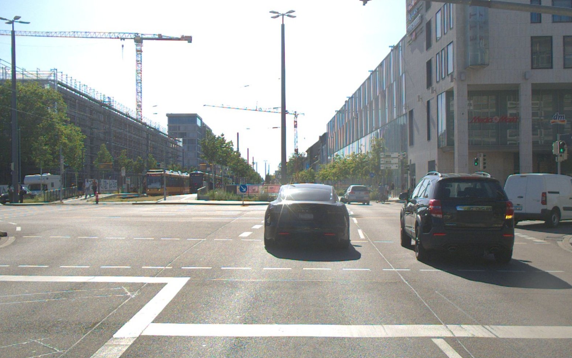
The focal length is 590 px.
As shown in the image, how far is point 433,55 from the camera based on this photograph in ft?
178

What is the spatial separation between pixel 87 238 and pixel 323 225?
642cm

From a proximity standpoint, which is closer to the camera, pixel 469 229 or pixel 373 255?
pixel 469 229

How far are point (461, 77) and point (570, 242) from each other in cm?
3376

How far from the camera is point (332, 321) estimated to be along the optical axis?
21.8ft

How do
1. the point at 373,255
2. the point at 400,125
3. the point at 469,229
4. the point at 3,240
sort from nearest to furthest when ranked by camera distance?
the point at 469,229
the point at 373,255
the point at 3,240
the point at 400,125

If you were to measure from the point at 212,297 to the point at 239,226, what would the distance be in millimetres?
11943

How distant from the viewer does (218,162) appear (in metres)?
63.8

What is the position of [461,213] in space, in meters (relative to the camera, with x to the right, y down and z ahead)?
(3.20, 0.60, 10.72)

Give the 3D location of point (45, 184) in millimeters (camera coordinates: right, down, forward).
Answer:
(-26454, 523, 65372)

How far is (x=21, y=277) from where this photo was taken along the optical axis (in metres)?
9.32

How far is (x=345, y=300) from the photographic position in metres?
7.81

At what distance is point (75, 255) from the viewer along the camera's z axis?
12010mm

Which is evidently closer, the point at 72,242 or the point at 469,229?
the point at 469,229

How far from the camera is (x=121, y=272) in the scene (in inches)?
390

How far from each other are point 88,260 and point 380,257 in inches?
224

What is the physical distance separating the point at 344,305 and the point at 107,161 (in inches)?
2777

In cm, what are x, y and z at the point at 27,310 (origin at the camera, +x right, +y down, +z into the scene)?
(-309, 150, 712)

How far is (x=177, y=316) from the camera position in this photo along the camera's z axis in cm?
689

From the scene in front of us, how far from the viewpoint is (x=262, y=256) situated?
12.1m

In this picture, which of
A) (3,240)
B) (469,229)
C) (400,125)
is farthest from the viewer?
(400,125)

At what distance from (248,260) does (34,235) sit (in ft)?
24.4

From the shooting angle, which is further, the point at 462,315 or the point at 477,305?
the point at 477,305
